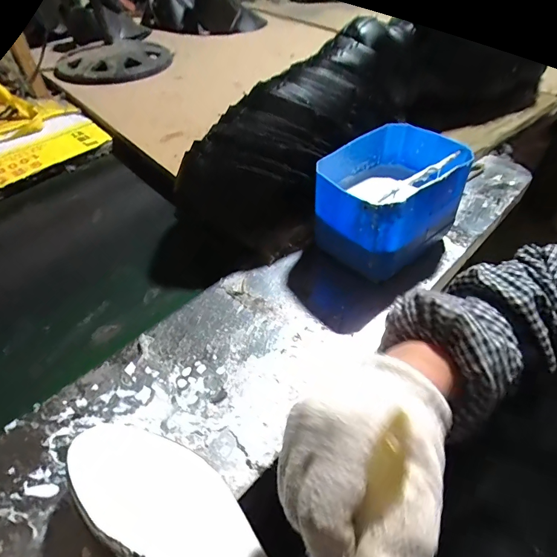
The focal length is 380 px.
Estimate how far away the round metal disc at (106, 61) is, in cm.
102.1
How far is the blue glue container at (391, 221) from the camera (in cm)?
53.0
